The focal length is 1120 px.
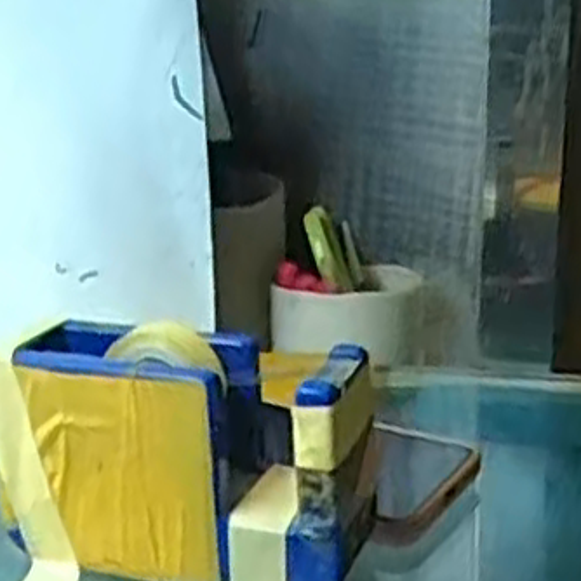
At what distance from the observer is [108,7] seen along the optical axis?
562 millimetres

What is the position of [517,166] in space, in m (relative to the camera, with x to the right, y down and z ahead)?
(0.124, -0.068, 0.632)

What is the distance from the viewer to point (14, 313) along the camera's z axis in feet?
2.069

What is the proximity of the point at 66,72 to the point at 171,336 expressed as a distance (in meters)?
0.246

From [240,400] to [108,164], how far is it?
22.8cm

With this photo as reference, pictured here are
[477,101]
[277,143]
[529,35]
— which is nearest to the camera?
[529,35]

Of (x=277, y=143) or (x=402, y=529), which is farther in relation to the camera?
(x=277, y=143)

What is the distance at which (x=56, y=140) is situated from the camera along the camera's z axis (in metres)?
0.589

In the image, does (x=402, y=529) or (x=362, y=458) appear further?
(x=402, y=529)

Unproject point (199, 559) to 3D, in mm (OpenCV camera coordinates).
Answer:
(-32, 93, 383)

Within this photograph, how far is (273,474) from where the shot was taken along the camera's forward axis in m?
0.398

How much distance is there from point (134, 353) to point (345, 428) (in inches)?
3.11

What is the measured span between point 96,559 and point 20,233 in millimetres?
264

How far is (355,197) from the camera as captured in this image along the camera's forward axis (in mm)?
678

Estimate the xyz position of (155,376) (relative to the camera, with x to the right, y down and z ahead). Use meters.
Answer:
(-0.045, 0.028, 0.367)

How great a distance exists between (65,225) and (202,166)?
0.302ft

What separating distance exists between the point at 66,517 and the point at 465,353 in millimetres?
293

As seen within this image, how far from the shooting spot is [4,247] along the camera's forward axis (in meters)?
0.617

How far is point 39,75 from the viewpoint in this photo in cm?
58.2

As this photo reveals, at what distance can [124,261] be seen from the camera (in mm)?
601

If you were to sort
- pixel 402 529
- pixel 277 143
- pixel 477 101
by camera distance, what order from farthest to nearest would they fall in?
pixel 277 143 > pixel 477 101 > pixel 402 529

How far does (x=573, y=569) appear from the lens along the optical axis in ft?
2.034

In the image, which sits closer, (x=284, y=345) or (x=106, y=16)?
(x=106, y=16)
